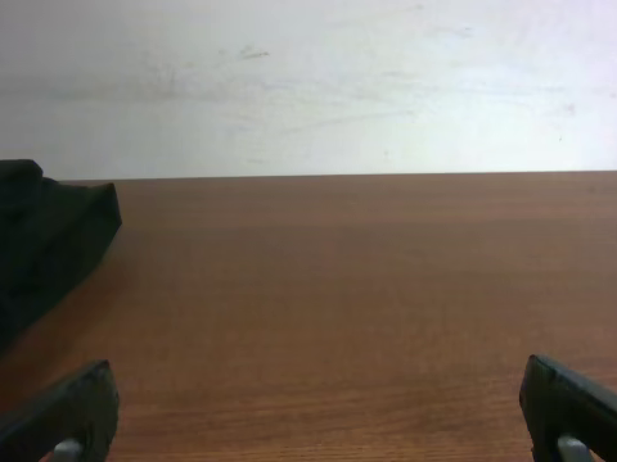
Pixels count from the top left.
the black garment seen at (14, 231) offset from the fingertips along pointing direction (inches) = 8.6
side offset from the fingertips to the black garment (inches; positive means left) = 9.5
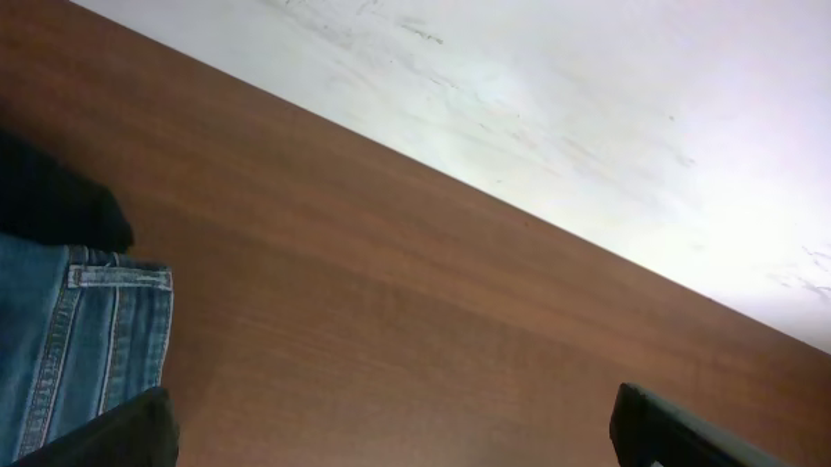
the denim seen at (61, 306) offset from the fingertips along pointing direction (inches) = 5.7
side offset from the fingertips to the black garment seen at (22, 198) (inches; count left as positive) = 10.3
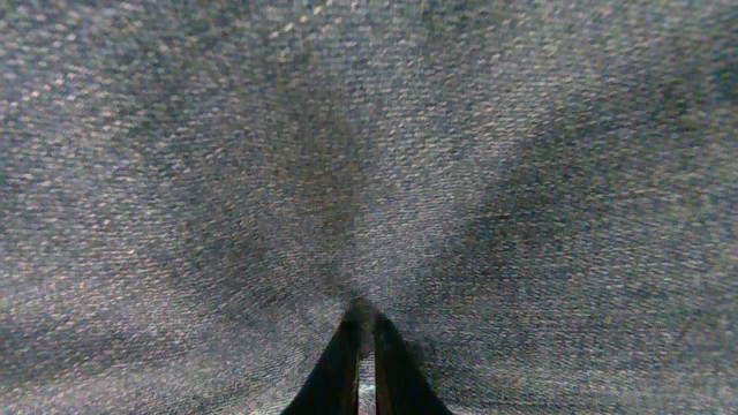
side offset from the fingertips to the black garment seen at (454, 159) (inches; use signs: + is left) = -0.7
